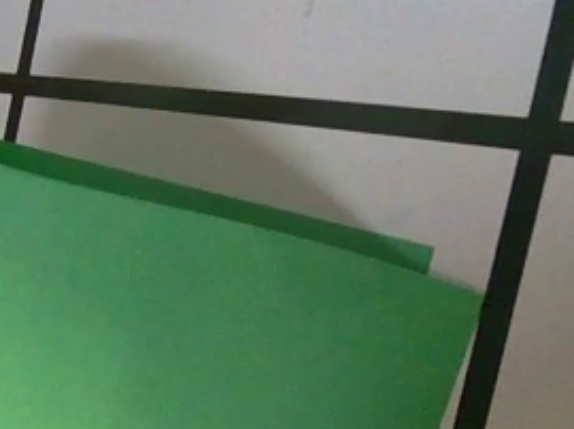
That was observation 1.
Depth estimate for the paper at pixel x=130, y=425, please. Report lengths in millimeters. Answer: 111
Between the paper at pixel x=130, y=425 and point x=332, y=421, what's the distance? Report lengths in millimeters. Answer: 28
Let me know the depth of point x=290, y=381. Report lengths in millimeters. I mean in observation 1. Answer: 107
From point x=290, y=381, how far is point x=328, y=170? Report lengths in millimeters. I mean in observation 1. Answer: 30
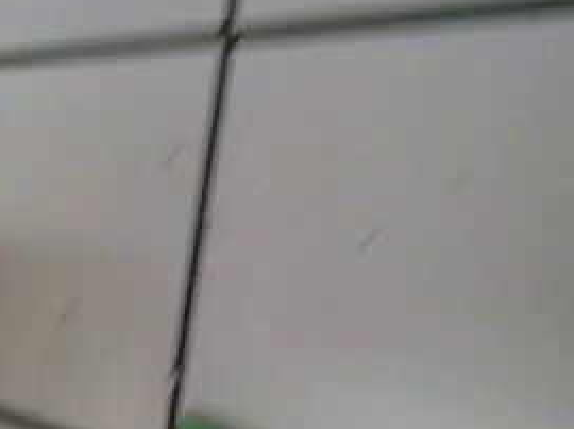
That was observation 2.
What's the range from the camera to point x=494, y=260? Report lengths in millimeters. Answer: 150
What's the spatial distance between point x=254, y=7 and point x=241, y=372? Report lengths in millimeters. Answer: 81
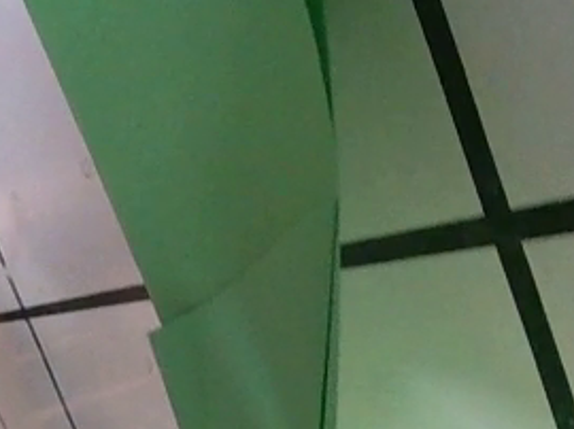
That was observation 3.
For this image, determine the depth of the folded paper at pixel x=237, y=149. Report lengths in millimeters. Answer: 136
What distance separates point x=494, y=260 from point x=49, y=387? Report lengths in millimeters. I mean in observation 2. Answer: 122
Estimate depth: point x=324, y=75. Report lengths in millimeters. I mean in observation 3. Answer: 110
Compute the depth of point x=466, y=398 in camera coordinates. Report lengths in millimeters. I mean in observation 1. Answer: 103
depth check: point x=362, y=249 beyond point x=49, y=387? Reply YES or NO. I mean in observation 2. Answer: NO
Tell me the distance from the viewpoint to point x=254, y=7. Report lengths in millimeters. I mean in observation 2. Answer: 192
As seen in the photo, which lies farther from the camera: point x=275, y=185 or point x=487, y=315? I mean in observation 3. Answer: point x=275, y=185
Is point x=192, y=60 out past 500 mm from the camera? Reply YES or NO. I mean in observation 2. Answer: NO
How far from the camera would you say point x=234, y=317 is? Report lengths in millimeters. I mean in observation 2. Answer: 181
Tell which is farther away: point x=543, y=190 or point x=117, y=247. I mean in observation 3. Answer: point x=117, y=247
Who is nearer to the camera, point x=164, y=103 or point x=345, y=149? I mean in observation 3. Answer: point x=345, y=149
